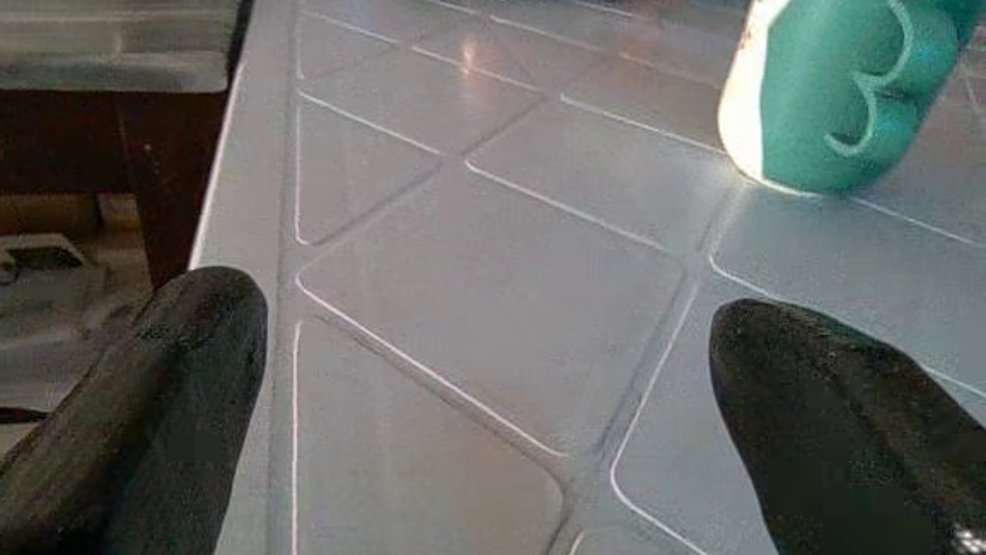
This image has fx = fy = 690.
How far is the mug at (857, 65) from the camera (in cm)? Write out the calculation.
True span: about 7.5 cm
Opposite edges: (744, 29), (939, 92)
Span in the image = sqrt((939 - 744)^2 + (92 - 29)^2) = 205 px
Distance from the camera = focal length * true span / span in the image = 690 * 7.5 / 205 = 25.2 cm
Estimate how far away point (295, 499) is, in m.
0.14
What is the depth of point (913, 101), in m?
0.24
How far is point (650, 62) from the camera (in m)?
0.43
